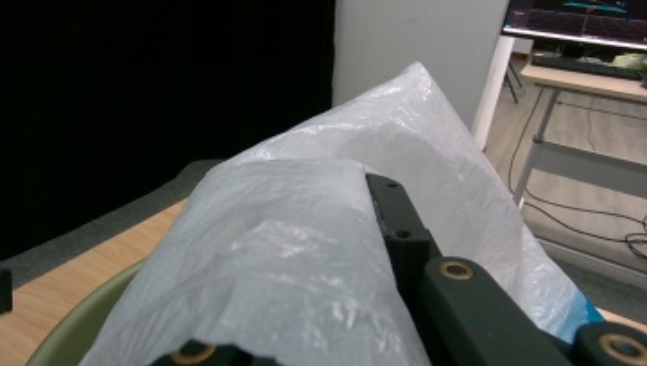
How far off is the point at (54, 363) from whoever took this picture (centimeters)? 17.8 cm
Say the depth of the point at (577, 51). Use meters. 1.622 m
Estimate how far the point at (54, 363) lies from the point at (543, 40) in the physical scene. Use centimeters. 187.7 cm
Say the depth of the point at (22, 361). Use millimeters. 381 mm
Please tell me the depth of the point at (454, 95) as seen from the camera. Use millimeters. 1751 mm
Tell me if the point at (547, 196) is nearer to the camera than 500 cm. yes
